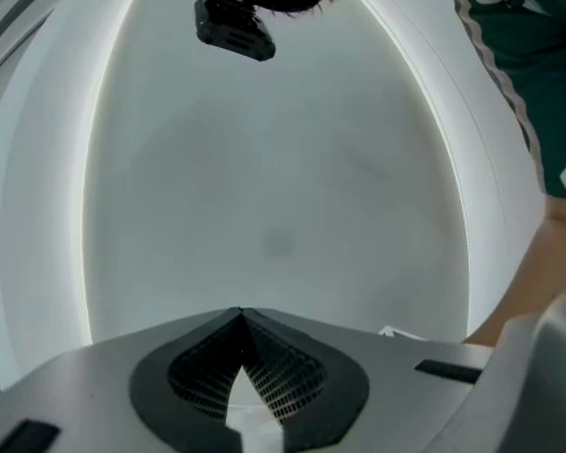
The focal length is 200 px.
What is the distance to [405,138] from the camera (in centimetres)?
32.9

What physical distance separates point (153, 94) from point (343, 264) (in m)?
0.507

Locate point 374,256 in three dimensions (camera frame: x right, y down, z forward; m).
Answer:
(0.154, 0.050, 0.328)

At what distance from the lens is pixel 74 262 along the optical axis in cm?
26.4

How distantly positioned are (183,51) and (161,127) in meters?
0.218

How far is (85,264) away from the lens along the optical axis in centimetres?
28.7

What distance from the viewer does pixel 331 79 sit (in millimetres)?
327

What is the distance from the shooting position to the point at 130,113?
302 millimetres

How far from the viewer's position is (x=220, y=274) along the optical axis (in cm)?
31.9

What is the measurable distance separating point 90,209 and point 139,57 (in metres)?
0.410

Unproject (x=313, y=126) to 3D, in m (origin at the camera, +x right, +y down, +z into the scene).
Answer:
(0.058, -0.172, 0.322)

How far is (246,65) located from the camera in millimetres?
321

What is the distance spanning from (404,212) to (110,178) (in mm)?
563

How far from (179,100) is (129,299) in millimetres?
422

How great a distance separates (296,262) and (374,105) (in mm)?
321

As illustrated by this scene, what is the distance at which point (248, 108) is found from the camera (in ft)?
1.042

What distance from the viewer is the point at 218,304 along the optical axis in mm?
318

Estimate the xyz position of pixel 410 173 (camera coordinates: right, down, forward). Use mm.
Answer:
(231, -90, 328)

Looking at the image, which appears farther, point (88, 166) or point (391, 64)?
point (391, 64)
